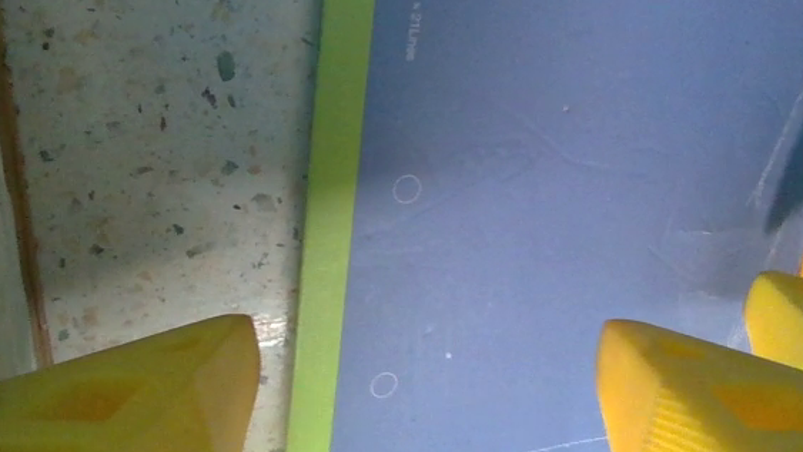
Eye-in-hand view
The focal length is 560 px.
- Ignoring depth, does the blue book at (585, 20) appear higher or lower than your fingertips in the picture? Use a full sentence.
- The blue book at (585, 20) is higher in the picture.
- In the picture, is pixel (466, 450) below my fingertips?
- Yes.
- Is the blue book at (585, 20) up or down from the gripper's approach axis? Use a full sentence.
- For pointing at the blue book at (585, 20), the required vertical shift in the end effector's frame is up.
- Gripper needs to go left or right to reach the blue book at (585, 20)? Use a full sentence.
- From the hand's current position, the blue book at (585, 20) is to the right.
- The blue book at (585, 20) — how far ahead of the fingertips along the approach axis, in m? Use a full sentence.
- The approach depth from the fingertips to the blue book at (585, 20) is about 0.064 meters.
